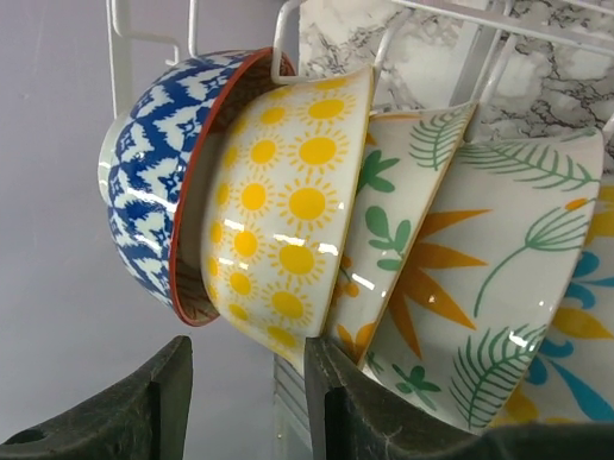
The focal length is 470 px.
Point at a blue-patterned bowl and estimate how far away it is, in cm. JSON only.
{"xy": [161, 147], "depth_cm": 14.7}
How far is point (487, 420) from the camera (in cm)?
12.9
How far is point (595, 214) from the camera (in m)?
0.129
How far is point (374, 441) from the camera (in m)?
0.071
